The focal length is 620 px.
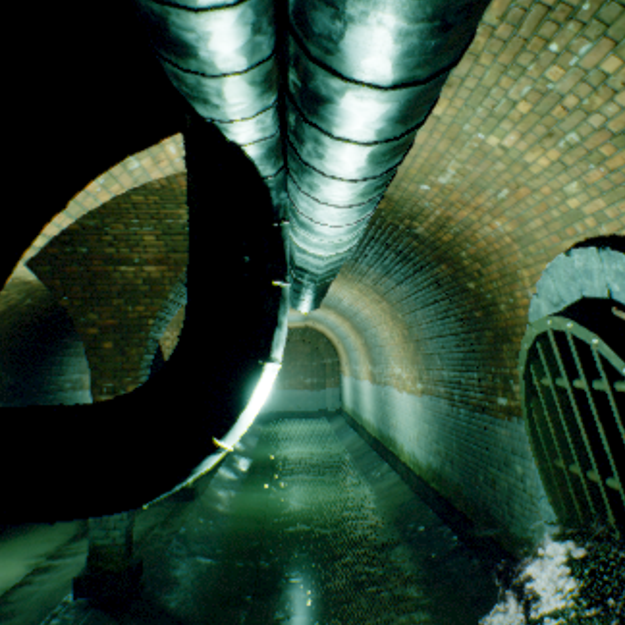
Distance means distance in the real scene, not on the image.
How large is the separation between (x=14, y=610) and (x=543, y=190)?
26.7ft

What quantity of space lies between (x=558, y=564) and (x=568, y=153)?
3752mm

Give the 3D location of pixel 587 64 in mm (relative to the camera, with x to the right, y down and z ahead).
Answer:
(1445, -1306, 2978)

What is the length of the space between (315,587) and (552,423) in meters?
5.33

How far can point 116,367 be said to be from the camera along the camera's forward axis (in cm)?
811

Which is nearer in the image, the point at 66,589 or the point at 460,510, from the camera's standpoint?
the point at 66,589

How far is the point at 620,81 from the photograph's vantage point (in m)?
2.95

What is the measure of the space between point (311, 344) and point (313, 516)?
800 inches

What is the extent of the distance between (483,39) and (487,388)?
19.1 feet

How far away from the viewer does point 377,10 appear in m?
1.40

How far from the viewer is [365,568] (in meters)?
9.92

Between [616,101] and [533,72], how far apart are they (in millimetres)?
487

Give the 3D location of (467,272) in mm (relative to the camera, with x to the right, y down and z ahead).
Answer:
(1869, -504, 7264)

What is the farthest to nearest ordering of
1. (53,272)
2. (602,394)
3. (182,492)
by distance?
(182,492), (53,272), (602,394)

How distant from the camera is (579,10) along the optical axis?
8.70 feet

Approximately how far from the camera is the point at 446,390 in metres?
10.5

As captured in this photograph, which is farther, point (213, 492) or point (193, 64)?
point (213, 492)

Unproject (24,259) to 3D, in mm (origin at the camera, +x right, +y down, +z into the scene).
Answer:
(-1750, -358, 3954)

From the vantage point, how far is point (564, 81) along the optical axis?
321cm

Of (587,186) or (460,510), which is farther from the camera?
(460,510)

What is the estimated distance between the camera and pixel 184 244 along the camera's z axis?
738 cm

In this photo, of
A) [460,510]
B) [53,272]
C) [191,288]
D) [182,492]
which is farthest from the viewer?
[182,492]

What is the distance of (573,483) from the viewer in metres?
5.12
